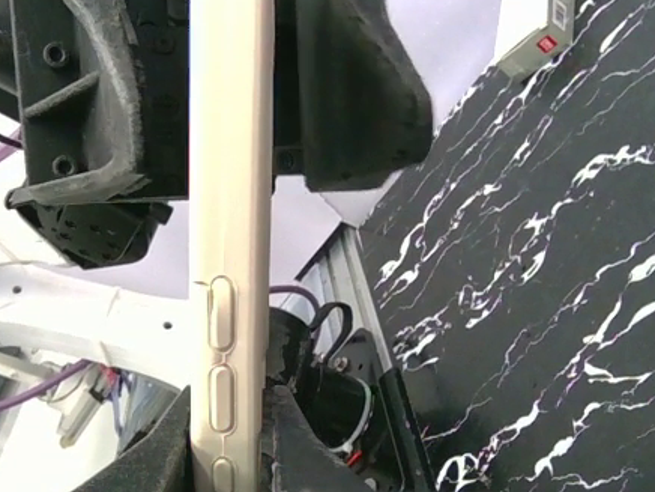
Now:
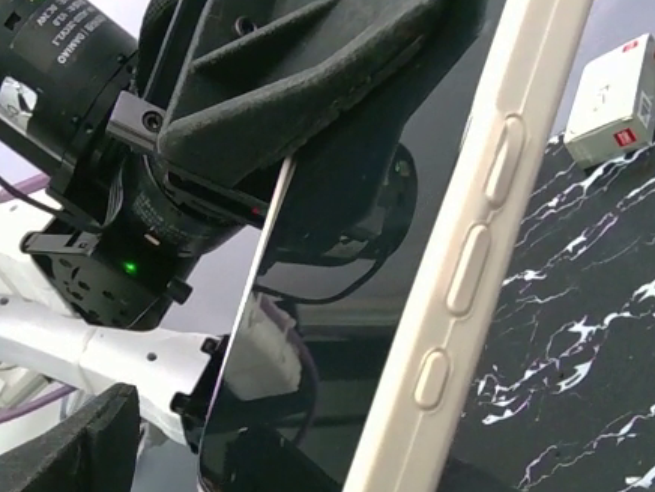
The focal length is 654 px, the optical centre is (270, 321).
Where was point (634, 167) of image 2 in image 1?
[561, 69]
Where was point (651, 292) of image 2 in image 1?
[586, 175]
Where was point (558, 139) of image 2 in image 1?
[494, 62]
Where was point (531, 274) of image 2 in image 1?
[488, 188]
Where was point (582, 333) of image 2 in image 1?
[535, 227]
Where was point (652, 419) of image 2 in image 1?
[598, 283]
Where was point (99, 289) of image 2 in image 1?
moved
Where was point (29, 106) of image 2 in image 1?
moved
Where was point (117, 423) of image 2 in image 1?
on the gripper
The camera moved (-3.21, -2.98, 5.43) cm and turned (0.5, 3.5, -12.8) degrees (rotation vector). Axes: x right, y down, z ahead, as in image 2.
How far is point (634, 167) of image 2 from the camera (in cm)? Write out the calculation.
In image 1: (561, 69)
Lens distortion: small
With the camera's turn undone = (561, 69) rotated by (-0.5, -3.5, 12.8) degrees = (560, 146)
Disparity in x = 560 - 634 = -74 px
Pixels from centre = 560 - 270 = 290 px
Depth = (focal length * move right - pixels from centre * move ahead) / disparity = (654 * (-3.21) - 290 * 5.43) / (-74) = (-2099.34 - 1574.7) / (-74) = -3674.04 / (-74) = 49.6 cm
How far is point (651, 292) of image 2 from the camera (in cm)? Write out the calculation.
In image 1: (586, 175)
Lens distortion: small
With the camera's turn undone = (586, 175) rotated by (-0.5, -3.5, 12.8) degrees = (561, 252)
Disparity in x = 561 - 651 = -90 px
Pixels from centre = 561 - 270 = 291 px
Depth = (focal length * move right - pixels from centre * move ahead) / disparity = (654 * (-3.21) - 291 * 5.43) / (-90) = (-2099.34 - 1580.13) / (-90) = -3679.47 / (-90) = 40.9 cm
